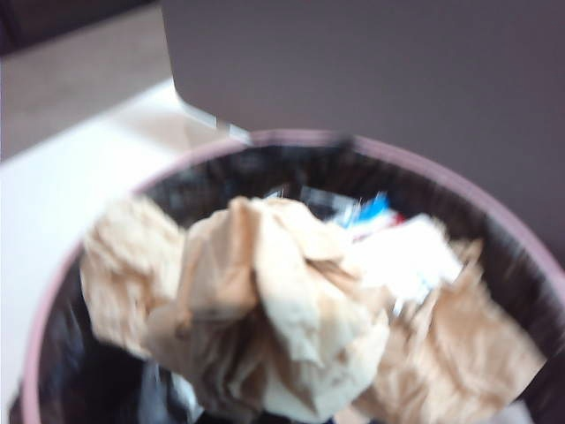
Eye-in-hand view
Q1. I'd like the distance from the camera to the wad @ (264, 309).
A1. About 81mm

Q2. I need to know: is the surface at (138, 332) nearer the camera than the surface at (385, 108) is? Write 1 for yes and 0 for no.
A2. 1

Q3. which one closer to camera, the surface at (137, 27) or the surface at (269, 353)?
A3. The surface at (269, 353)

